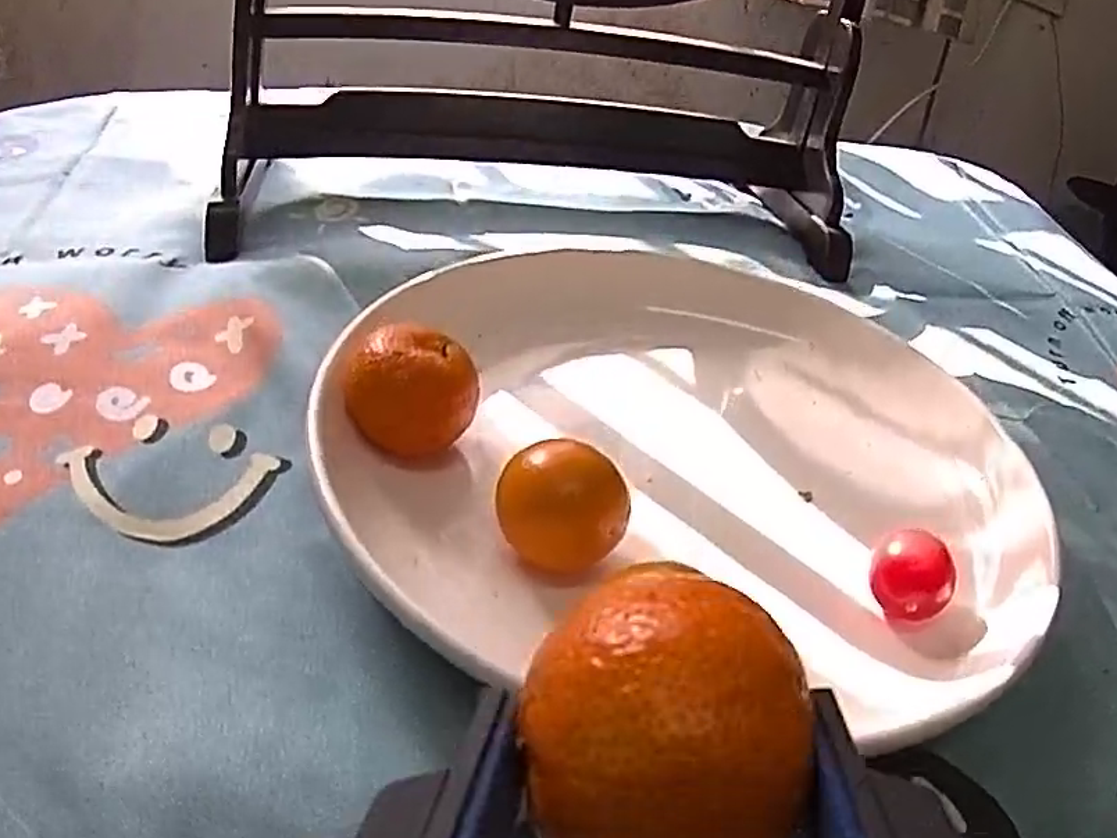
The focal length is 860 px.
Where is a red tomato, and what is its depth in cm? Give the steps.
Location: (913, 571)
Edges: (913, 528), (913, 621)
Size in pixels = 621 - 528 = 93 px
True size ≈ 2.9 cm
Depth = focal length · true size / size in pixels = 860 · 2.9 / 93 = 26.8 cm
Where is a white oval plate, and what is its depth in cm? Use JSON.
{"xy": [774, 434], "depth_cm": 33.4}
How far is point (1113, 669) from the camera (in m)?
0.273
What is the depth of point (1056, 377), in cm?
43.2
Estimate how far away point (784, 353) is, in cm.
37.7
